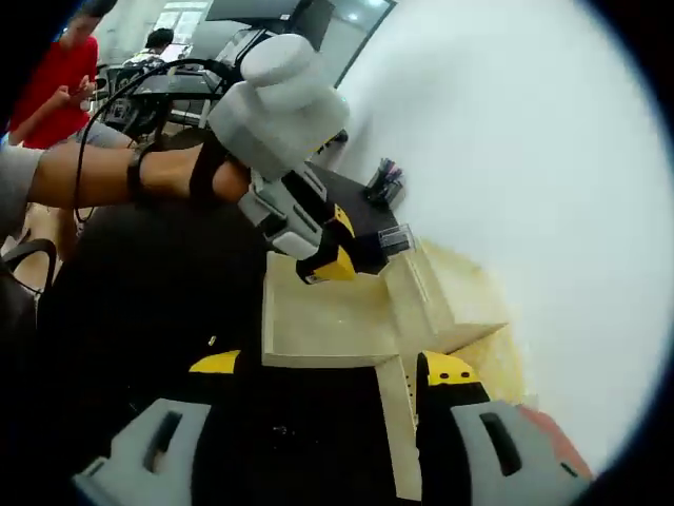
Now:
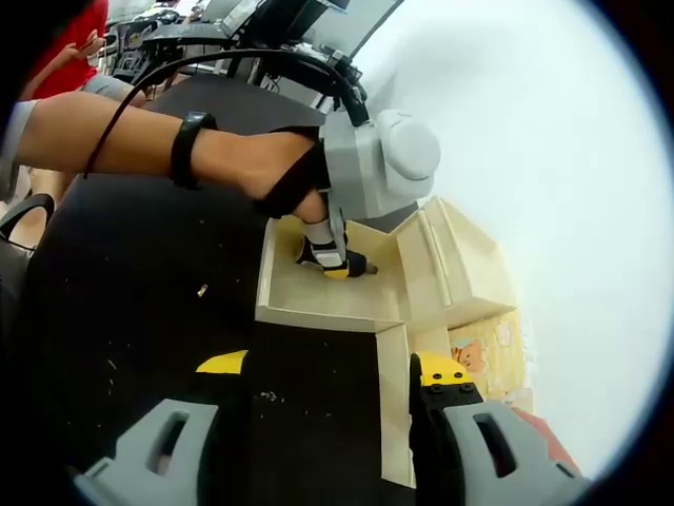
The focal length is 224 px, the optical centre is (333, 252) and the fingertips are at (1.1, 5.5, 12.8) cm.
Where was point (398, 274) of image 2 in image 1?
[389, 310]
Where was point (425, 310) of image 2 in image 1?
[418, 340]
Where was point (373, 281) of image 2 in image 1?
[366, 320]
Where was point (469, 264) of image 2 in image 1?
[452, 289]
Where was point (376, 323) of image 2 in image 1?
[373, 357]
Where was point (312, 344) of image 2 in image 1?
[316, 382]
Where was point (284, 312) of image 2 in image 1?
[289, 357]
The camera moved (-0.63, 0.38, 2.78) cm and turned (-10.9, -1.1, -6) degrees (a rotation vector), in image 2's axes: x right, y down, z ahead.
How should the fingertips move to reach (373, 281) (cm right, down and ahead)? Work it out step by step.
Same point in image 1: (366, 320)
Lens distortion: small
Corrected for the turn = (366, 320) rotated by (10.9, 1.1, 6) degrees = (364, 279)
Disparity in x = 364 - 373 = -9 px, too small to triangulate
Depth ~ 31.6 cm
Right of the camera = (x - centre x) * depth / focal length = (373 - 333) * 31.6 / 224 = 5.6 cm
Down from the camera = (y - centre y) * depth / focal length = (281 - 252) * 31.6 / 224 = 4.1 cm
From the fingertips = (right, down, depth) - fingertips = (5.6, 4.1, 31.6) - (1.1, 5.5, 12.8) = (4.5, -1.4, 18.8) cm
Would the fingertips close on that exact spot? no
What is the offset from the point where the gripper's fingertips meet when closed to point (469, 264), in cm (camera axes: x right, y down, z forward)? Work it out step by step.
Same point in image 1: (452, 289)
Lens distortion: too large to triangulate
Depth ~ 20.7 cm
Right of the camera ~ 14.4 cm
Down from the camera ~ 1.2 cm
From the fingertips = (right, down, depth) - fingertips = (14.4, 1.2, 20.7) - (1.1, 5.5, 12.8) = (13.3, -4.3, 7.9) cm
Would the fingertips close on that exact spot? no
